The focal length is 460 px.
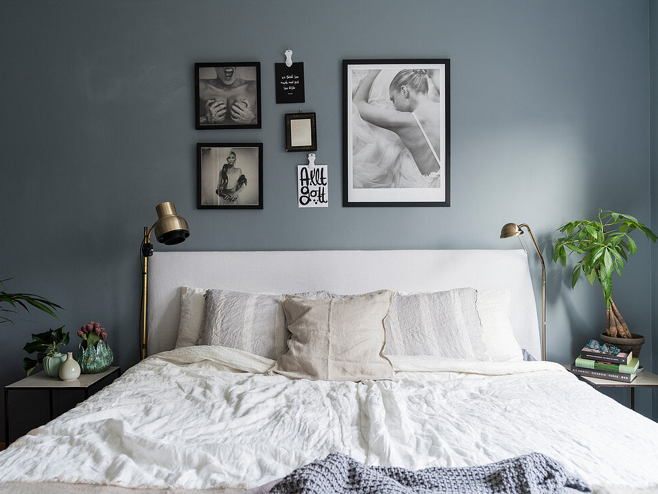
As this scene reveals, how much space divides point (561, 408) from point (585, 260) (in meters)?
1.09

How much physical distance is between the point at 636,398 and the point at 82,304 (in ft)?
11.0

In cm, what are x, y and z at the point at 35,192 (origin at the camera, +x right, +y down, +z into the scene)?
(-176, -33, 271)

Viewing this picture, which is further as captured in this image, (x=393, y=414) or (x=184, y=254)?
(x=184, y=254)

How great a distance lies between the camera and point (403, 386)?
193 centimetres

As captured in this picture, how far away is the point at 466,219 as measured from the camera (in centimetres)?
275

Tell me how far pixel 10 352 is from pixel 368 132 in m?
2.52

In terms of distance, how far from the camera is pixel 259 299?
2.39 m

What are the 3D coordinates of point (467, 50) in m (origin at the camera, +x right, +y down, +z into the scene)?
(0.82, -1.17, 2.74)

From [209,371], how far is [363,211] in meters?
1.26

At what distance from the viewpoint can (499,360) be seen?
7.44ft

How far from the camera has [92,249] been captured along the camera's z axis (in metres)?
2.72

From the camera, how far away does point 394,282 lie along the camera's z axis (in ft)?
8.64

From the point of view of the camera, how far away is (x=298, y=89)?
272 cm

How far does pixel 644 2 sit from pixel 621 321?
6.17 feet

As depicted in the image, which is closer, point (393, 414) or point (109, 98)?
point (393, 414)

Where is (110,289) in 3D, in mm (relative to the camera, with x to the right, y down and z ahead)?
(-1312, 256, 2716)

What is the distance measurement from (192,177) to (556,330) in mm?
2365

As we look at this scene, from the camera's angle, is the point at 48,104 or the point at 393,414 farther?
the point at 48,104

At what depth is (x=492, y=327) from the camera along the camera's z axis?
92.7 inches

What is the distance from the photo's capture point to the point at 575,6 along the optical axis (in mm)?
2748
